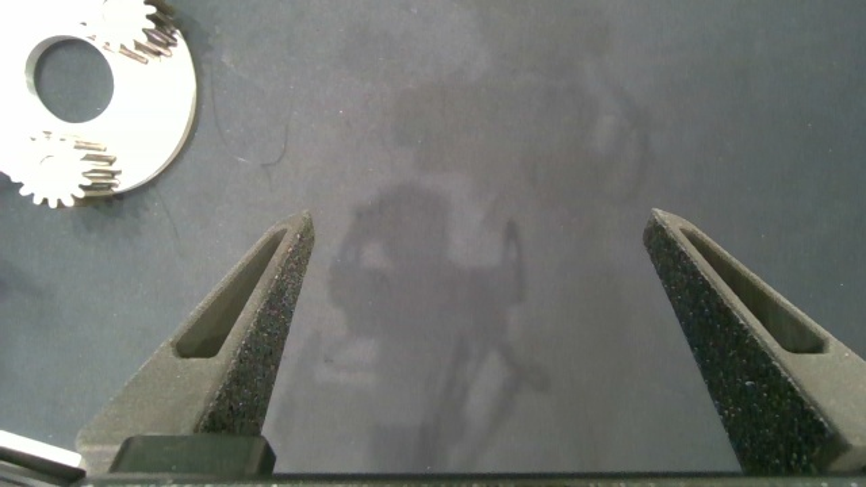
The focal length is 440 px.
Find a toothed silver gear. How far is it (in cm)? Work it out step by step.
Pixel: (64, 173)
Edges: (59, 205), (74, 139)
Apparent size = sqrt((74 - 59)**2 + (205 - 139)**2) = 68 px
Real size ~ 4.0 cm
Depth = focal length * real size / apparent size = 440 * 4.0 / 68 = 25.9 cm
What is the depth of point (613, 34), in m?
0.29
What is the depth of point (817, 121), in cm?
30.3
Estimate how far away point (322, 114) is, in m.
0.28
